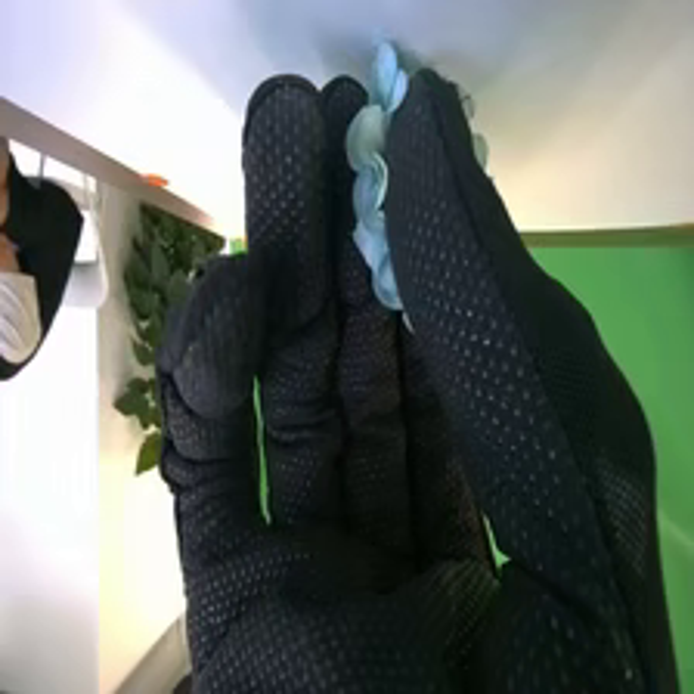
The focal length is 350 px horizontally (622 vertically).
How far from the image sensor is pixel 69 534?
2.550 metres

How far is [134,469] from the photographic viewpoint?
276.3 centimetres

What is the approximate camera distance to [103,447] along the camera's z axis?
8.304 feet

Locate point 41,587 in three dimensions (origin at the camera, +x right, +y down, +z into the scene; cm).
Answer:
(-228.7, 101.3, 257.6)

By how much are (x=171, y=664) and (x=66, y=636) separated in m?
0.889

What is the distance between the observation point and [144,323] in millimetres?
2622

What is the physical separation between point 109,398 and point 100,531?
0.551 meters

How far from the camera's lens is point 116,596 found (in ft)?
8.777

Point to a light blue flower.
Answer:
(373, 178)

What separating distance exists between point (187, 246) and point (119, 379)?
0.758m

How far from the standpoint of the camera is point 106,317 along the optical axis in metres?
2.518

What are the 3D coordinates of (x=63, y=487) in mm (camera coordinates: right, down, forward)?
(-2107, 593, 2547)

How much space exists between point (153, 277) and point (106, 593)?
4.533 feet

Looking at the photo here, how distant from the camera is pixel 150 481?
2.934m

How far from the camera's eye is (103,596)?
8.462 feet
